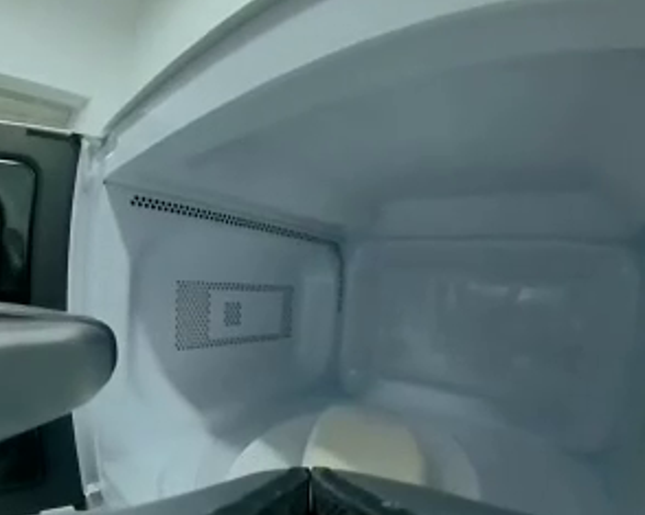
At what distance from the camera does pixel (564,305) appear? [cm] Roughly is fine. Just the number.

25

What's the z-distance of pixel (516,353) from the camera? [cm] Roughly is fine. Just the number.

27

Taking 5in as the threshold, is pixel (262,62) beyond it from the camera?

No.

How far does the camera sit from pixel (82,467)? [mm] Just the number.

153

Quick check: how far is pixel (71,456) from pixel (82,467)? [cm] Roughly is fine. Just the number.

1

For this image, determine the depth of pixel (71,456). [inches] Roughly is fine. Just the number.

6

